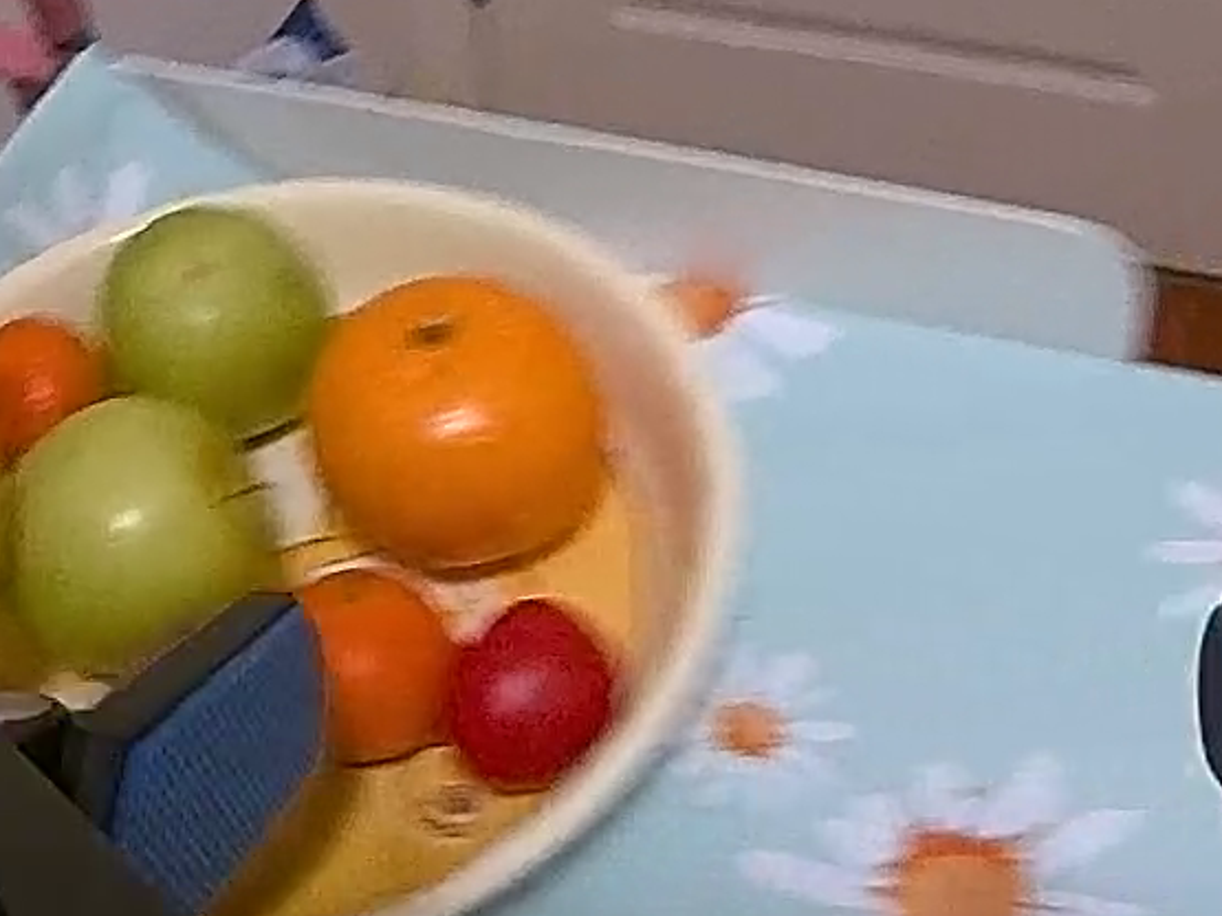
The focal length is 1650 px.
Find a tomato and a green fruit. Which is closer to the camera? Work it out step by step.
Tomato: pixel (390, 659), depth ~ 28.5 cm
Green fruit: pixel (219, 311), depth ~ 33.9 cm
Compare the depths: 28.5 < 33.9
Answer: tomato
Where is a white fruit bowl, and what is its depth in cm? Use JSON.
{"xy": [672, 540], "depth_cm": 32.1}
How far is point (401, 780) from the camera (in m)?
0.295
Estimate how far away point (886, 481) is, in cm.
35.5
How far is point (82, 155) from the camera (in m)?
0.397
